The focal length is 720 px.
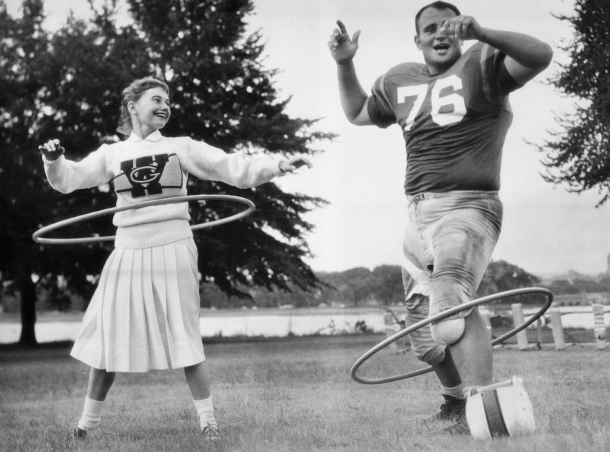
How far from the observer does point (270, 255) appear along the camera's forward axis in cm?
896

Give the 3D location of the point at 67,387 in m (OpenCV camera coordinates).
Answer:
(-1.77, 1.20, 5.35)

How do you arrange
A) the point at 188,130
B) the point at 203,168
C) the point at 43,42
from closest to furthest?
1. the point at 203,168
2. the point at 188,130
3. the point at 43,42

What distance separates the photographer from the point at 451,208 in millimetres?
2583

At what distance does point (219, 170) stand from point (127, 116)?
1.94 feet

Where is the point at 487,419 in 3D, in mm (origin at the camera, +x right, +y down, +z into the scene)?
(587, 622, 2321)

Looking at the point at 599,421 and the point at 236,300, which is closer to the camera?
the point at 599,421

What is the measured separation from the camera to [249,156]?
122 inches

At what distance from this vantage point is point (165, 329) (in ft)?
10.0

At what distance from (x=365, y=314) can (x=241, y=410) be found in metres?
3.93

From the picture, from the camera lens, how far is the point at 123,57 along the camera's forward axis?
31.3 ft

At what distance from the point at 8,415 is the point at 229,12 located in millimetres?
4755

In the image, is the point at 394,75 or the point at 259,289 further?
the point at 259,289

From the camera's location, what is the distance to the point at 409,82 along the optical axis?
9.31ft

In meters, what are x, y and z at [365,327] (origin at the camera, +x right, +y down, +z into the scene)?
(0.69, 1.16, 8.20)

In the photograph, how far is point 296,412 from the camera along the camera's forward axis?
11.0 ft

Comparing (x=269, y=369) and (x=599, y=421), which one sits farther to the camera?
(x=269, y=369)

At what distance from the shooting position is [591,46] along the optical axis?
12.2 ft

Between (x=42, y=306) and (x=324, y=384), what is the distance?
9844 mm

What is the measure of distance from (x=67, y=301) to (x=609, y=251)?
10377 mm

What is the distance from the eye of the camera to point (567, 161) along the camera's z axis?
396 cm

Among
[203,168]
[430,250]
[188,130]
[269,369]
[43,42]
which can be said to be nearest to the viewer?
[430,250]

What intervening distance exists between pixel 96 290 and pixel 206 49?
5.79m
